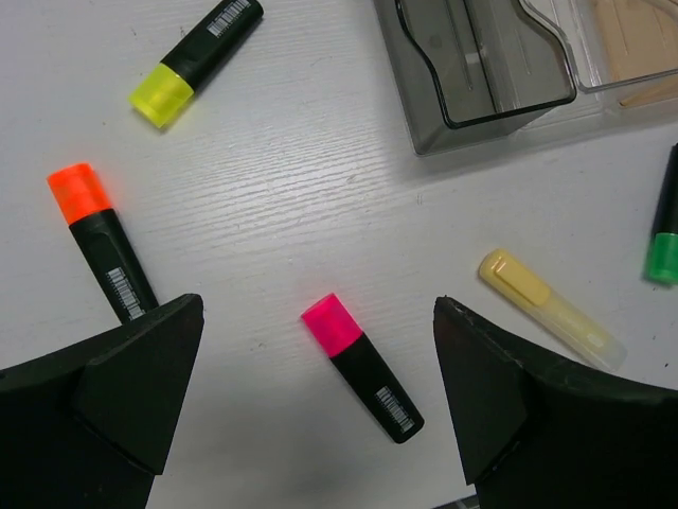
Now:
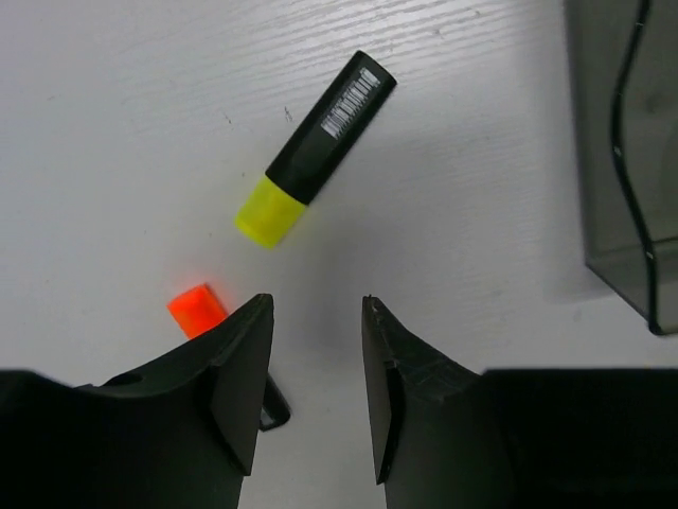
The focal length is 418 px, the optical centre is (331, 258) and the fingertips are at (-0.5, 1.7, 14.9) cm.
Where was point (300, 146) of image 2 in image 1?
[190, 42]
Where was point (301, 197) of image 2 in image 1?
[190, 81]
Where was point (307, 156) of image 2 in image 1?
[196, 49]
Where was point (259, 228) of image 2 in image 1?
[153, 105]
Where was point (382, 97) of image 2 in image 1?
[253, 17]
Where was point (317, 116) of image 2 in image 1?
[204, 23]
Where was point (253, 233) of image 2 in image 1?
[145, 107]
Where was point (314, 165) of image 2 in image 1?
[201, 58]
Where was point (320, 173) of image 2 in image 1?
[206, 65]
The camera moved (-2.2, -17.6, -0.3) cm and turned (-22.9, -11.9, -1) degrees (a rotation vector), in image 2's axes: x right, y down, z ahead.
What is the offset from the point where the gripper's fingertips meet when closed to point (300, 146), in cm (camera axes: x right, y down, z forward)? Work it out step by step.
In image 1: (190, 42)
Lens distortion: small
With the camera's turn undone = (190, 42) rotated by (22.9, 11.9, 1) degrees = (256, -222)
Parallax in y = -222 − 146 = -368 px
Pixels from centre = -222 − 258 = -480 px
Depth = (focal length × move down − pixels from centre × move ahead) ÷ parallax = (418 × (-17.6) − (-480) × (-0.3)) ÷ (-368) = (-7356.8 − 144) ÷ (-368) = -7500.8 ÷ (-368) = 20.4 cm
Right of the camera = (x − centre x) × depth ÷ focal length = (300 − 331) × 20.4 ÷ 418 = -1.5 cm
Down from the camera = (y − centre y) × depth ÷ focal length = (146 − 258) × 20.4 ÷ 418 = -5.5 cm
Offset = (right, down, depth) − fingertips = (-1.5, -5.5, 20.4) − (-0.5, 1.7, 14.9) = (-1.0, -7.2, 5.5) cm
Would the fingertips close on that exact spot? no
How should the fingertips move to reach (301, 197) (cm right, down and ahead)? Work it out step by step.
In image 1: (190, 81)
Lens distortion: small
With the camera's turn undone = (190, 81) rotated by (22.9, 11.9, 1) degrees = (260, -156)
Parallax in y = -156 − 197 = -353 px
Pixels from centre = -156 − 258 = -414 px
Depth = (focal length × move down − pixels from centre × move ahead) ÷ parallax = (418 × (-17.6) − (-414) × (-0.3)) ÷ (-353) = (-7356.8 − 124.2) ÷ (-353) = -7481 ÷ (-353) = 21.2 cm
Right of the camera = (x − centre x) × depth ÷ focal length = (301 − 331) × 21.2 ÷ 418 = -1.5 cm
Down from the camera = (y − centre y) × depth ÷ focal length = (197 − 258) × 21.2 ÷ 418 = -3.1 cm
Offset = (right, down, depth) − fingertips = (-1.5, -3.1, 21.2) − (-0.5, 1.7, 14.9) = (-1.0, -4.8, 6.3) cm
Would the fingertips close on that exact spot? no
